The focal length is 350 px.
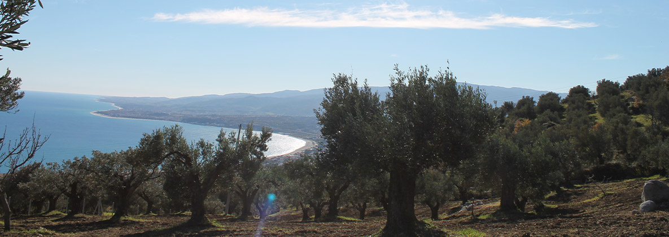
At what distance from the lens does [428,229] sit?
53.3 feet

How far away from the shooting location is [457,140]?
570 inches

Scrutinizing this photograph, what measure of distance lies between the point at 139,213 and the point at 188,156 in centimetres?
3260

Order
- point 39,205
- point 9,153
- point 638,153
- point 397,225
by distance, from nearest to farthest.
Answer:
point 9,153 < point 397,225 < point 39,205 < point 638,153

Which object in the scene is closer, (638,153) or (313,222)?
(313,222)

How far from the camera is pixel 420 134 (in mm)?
14492

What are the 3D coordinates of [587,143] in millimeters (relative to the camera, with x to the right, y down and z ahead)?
(39227, 3809, 53906)

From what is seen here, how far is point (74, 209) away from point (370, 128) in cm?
2897

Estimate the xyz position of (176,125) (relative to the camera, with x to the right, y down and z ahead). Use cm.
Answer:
(-1117, 50, 2466)

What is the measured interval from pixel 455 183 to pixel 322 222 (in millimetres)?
17348

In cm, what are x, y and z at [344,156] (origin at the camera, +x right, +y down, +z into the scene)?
(49, 191, 1766)

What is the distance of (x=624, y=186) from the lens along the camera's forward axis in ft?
105

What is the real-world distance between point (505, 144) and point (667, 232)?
613 inches

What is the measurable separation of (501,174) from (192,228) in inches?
864

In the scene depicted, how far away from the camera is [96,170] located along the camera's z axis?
28.8 meters

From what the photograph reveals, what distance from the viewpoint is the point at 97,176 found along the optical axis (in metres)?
28.6

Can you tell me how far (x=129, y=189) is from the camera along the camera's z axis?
26312 millimetres

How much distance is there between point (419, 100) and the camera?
15008 millimetres

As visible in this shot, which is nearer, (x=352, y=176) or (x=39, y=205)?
(x=352, y=176)

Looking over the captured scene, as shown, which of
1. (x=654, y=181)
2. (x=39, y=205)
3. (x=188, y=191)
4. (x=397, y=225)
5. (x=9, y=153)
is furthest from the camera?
(x=39, y=205)

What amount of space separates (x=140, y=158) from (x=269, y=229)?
31.0 ft

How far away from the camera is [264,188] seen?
42156mm

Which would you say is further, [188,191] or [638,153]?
[638,153]
